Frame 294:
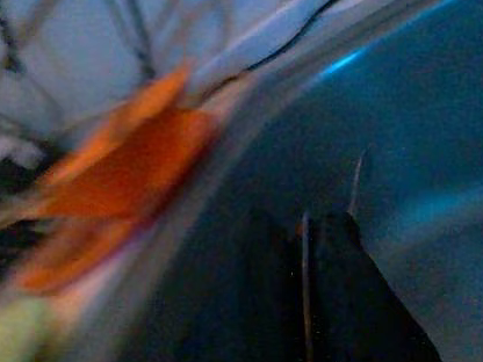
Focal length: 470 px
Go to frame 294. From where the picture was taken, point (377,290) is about 6.9 centimeters away.
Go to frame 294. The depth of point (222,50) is 49.6 centimeters.
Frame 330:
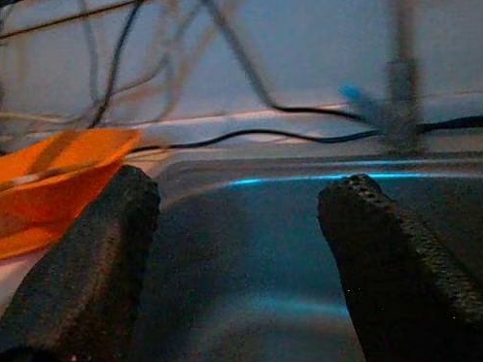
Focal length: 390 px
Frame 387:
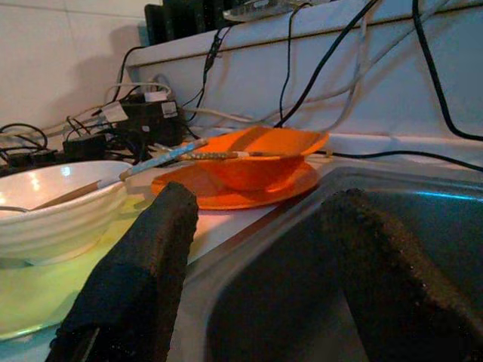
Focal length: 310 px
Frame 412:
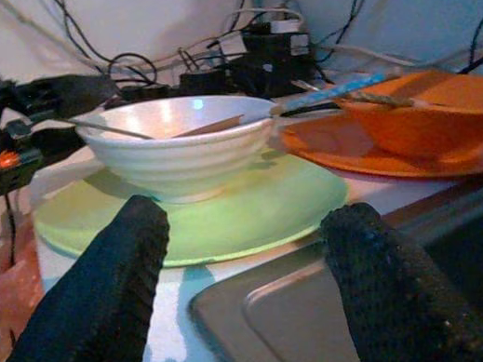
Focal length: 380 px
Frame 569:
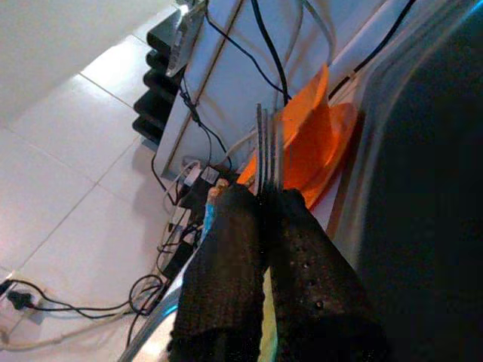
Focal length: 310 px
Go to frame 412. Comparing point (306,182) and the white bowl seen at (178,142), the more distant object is point (306,182).
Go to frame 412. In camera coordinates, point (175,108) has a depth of 34.4 centimeters.
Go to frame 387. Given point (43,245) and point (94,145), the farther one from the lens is point (94,145).
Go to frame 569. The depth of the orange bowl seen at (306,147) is 30.4 centimeters.
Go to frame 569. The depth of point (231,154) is 68.2 centimeters.
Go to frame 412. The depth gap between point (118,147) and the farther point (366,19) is 36.0 centimeters.
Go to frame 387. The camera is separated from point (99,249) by 27.7 centimeters.
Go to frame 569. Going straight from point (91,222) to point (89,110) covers 34.0 centimeters.
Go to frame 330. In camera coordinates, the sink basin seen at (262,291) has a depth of 43.8 centimeters.
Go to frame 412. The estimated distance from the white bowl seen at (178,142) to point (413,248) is 17.2 centimeters.
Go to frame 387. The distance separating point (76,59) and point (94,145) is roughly 34.8 centimeters.
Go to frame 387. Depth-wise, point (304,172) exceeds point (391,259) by 33.7 centimeters.
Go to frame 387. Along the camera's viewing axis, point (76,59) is 74.3 centimeters out.
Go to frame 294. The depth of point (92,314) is 27.9 centimeters.
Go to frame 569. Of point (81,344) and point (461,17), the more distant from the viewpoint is point (81,344).
